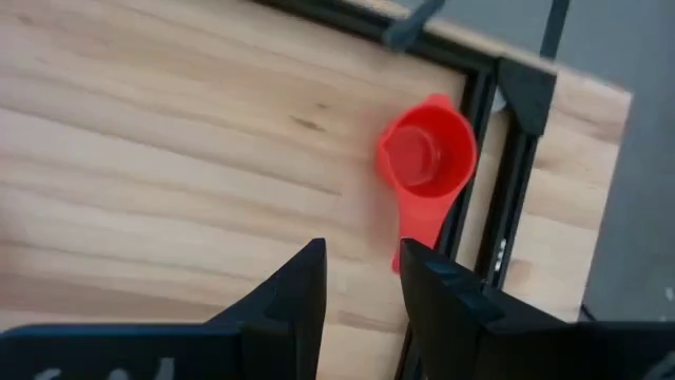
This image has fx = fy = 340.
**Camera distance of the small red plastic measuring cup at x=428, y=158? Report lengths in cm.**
Roughly 30.9 centimeters.

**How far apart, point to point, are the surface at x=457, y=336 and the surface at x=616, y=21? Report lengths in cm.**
I get 156.9 centimeters.

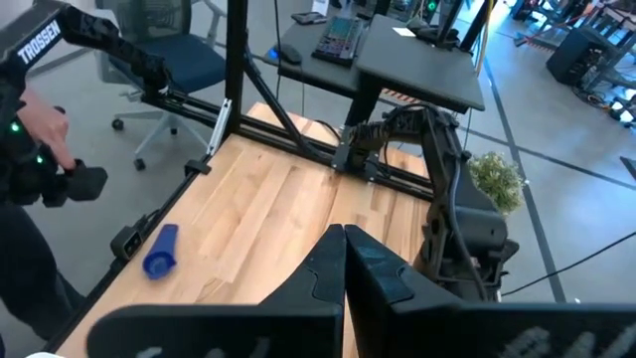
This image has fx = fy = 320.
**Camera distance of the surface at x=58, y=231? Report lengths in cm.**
Roughly 145.2 centimeters.

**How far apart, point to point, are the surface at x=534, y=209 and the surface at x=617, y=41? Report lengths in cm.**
I get 376.0 centimeters.

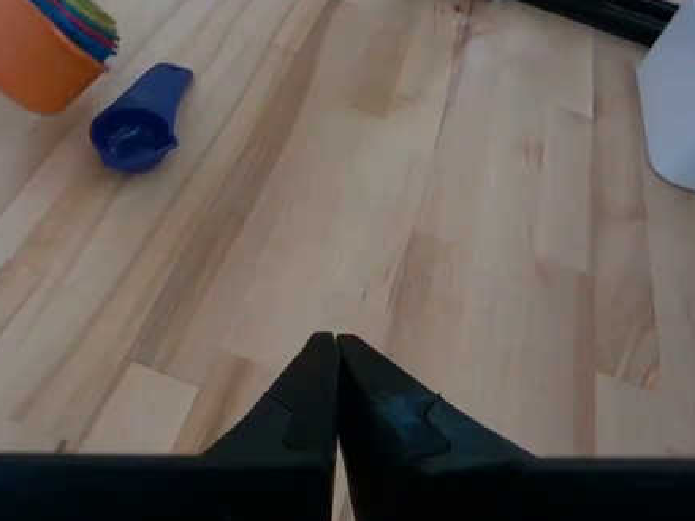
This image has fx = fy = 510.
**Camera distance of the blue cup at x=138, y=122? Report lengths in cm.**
Roughly 34.5 centimeters.

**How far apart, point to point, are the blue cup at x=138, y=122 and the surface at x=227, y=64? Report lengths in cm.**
I get 11.7 centimeters.

